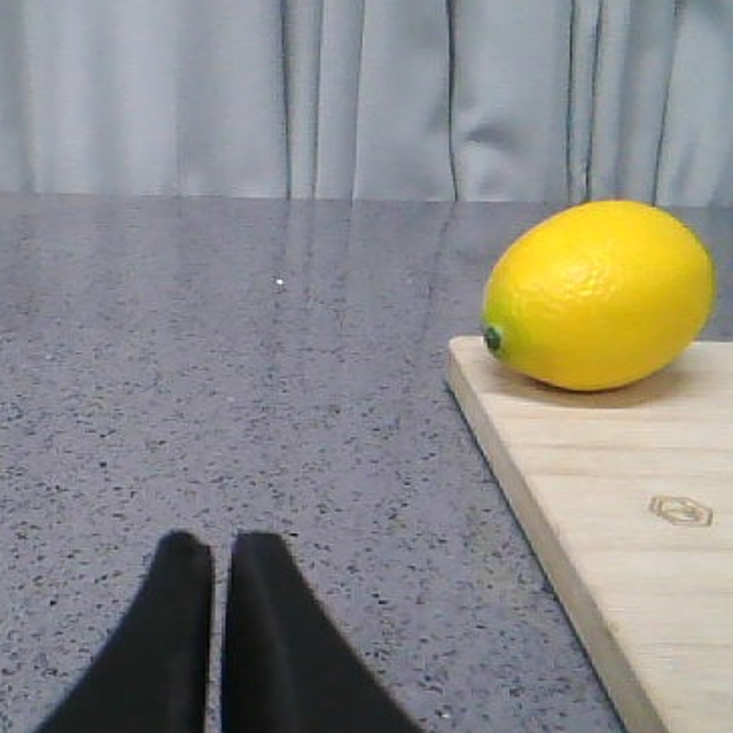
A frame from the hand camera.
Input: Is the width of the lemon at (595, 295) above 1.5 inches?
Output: yes
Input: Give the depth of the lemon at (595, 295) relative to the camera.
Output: Looks like 33.6 centimeters.
